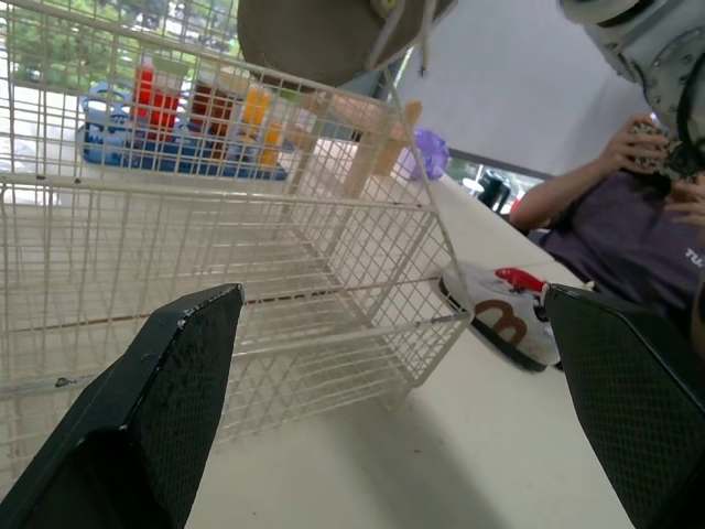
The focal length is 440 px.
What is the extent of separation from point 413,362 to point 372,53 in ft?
0.705

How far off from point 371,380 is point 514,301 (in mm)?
186

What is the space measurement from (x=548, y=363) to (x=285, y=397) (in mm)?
277

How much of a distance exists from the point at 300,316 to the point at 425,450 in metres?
0.133

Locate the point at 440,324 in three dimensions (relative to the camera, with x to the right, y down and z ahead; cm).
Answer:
(5.1, 3.4, 26.1)

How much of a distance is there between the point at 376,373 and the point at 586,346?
0.818 ft

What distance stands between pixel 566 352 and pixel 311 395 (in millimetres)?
216

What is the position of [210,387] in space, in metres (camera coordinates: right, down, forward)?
(-0.027, 0.022, 0.081)

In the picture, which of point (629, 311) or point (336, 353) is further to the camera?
point (336, 353)

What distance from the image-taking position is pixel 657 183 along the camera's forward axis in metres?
0.937

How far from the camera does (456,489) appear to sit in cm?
27.5

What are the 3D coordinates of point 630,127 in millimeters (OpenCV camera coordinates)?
(534, -275, 836)

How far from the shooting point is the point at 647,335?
6.9 centimetres

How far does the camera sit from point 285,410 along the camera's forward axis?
0.267 m

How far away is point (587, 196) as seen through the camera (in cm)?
101.3

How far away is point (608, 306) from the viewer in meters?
0.077

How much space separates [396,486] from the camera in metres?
0.259

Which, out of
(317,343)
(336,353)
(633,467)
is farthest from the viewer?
(336,353)

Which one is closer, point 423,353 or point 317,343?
point 317,343

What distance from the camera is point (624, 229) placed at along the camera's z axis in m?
0.960

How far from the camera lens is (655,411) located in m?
0.065

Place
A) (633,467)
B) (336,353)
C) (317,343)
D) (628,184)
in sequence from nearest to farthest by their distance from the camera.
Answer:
(633,467) → (317,343) → (336,353) → (628,184)

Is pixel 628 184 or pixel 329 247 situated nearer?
pixel 329 247
